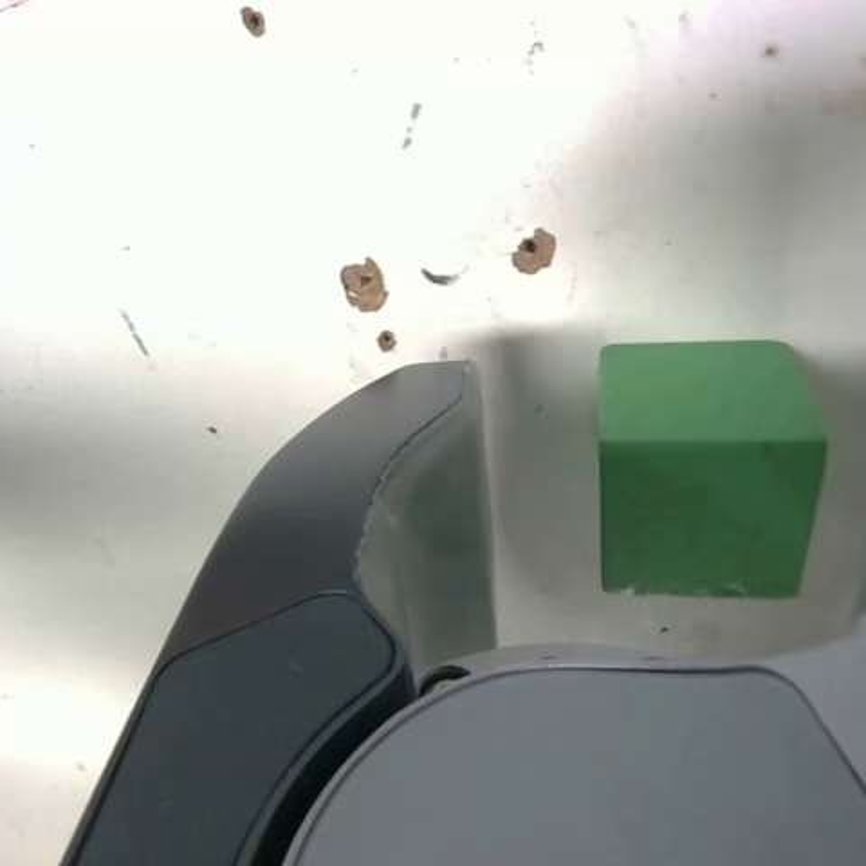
**Camera distance of the tabletop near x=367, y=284 (cm)?**
16.2 centimetres

**Before I do anything, I need to know how wide the green cube is. Measure in cm.**
3.9 centimetres

**How far does the green cube near x=711, y=460 sit from the tabletop (cm)?**
8.6 centimetres

